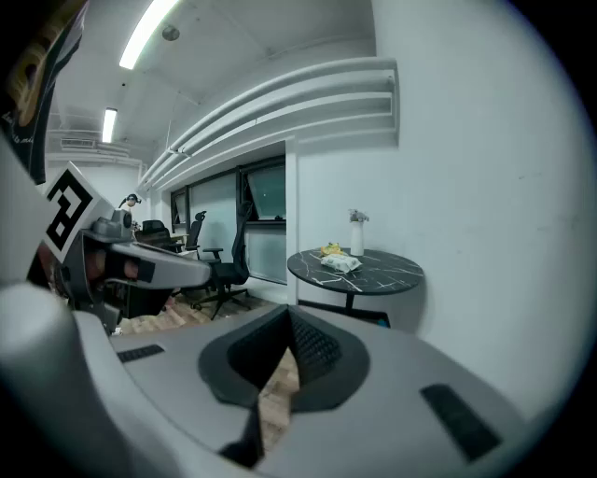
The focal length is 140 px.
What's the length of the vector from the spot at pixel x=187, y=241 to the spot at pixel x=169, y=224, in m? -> Somewhere around 1.67 m.
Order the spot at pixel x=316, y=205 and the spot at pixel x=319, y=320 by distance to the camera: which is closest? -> That's the spot at pixel x=319, y=320.
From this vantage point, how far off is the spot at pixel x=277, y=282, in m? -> 1.95 m from the camera.
